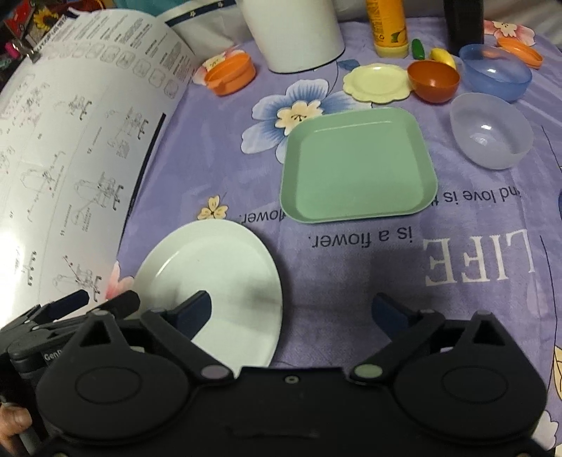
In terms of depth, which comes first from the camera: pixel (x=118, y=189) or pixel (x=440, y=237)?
Pixel (x=440, y=237)

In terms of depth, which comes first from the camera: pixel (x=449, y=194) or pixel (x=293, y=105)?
Pixel (x=449, y=194)

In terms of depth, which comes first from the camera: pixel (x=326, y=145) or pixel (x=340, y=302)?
Pixel (x=340, y=302)

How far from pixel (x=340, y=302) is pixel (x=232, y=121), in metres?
0.301m

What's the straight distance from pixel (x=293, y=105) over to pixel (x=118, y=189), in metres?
0.308m

